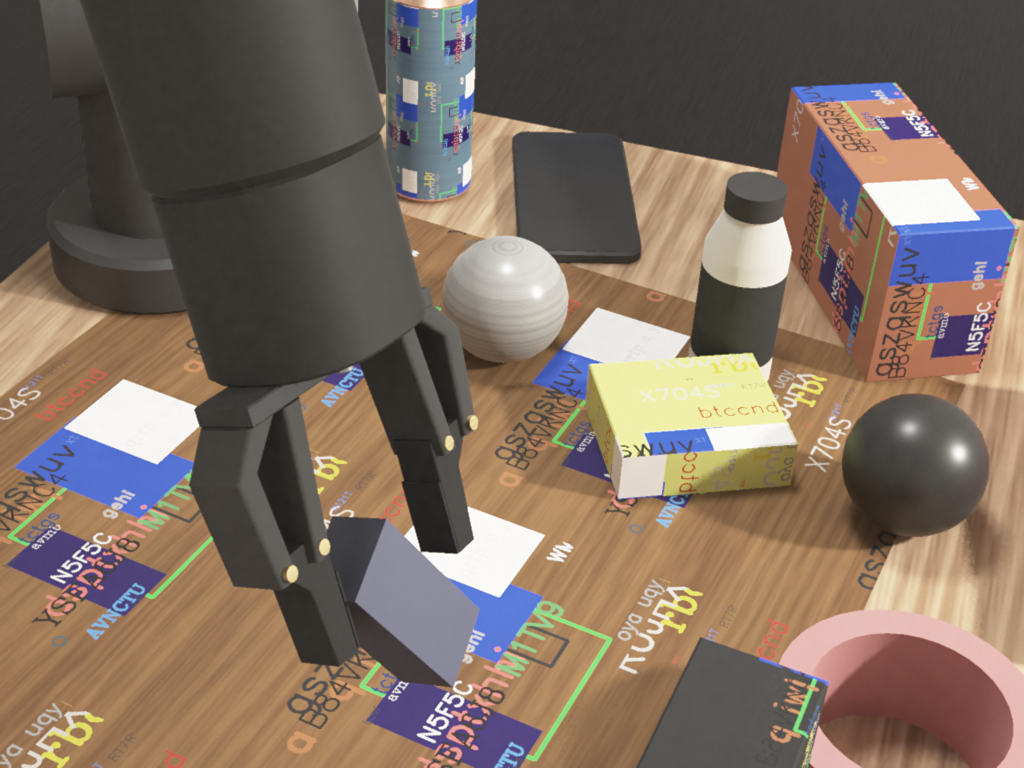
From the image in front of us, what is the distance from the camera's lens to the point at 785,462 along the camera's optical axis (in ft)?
2.454

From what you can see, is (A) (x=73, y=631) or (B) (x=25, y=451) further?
(B) (x=25, y=451)

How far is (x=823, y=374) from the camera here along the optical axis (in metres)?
0.834

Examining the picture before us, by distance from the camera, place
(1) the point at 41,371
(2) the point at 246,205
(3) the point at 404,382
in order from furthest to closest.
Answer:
1. (1) the point at 41,371
2. (3) the point at 404,382
3. (2) the point at 246,205

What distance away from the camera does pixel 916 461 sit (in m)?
0.690

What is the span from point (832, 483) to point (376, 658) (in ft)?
1.126

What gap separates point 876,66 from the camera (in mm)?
2588

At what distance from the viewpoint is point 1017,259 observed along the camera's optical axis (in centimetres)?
93.9

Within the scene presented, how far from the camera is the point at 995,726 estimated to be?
599 millimetres

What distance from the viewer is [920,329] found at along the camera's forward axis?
81.4 cm

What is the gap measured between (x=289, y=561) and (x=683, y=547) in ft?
1.080

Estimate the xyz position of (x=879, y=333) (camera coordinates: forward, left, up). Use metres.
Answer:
(0.811, -0.192, 0.026)

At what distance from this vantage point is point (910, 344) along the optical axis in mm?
819

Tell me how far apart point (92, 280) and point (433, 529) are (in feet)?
1.353

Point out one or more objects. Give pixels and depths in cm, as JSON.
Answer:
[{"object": "box", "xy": [892, 232], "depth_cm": 78.3}, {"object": "bottle", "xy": [743, 272], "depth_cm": 77.2}]

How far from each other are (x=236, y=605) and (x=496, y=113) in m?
1.791

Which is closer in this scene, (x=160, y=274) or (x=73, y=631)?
(x=73, y=631)

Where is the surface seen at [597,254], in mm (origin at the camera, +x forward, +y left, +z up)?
(908, -50, 76)
